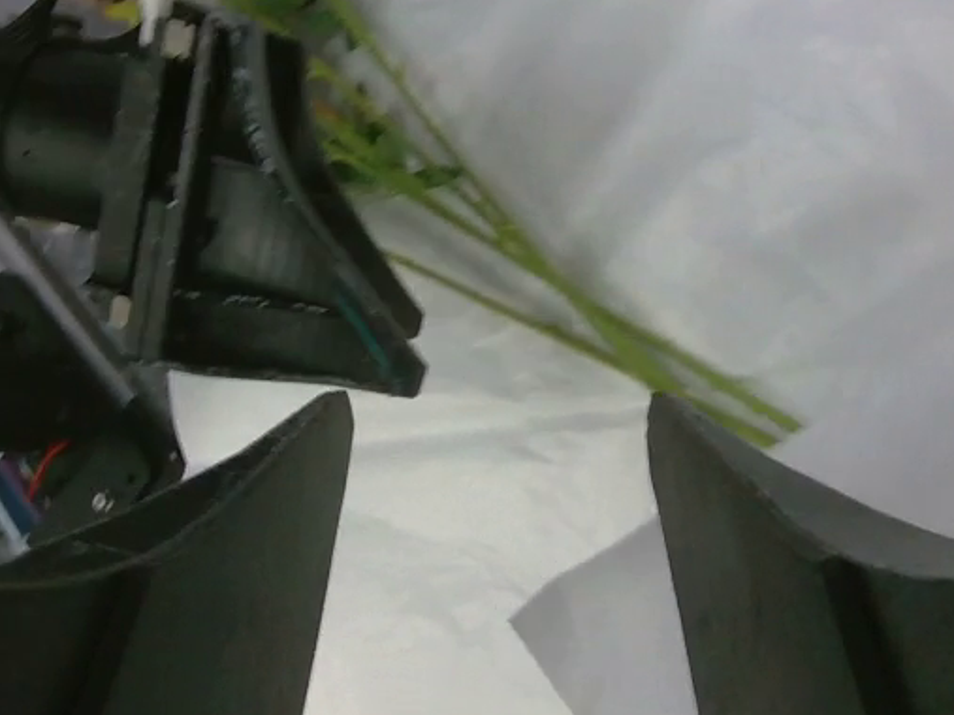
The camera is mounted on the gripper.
Measured from the fingertips, the paper seen at 781,91 is 0.244 meters away.
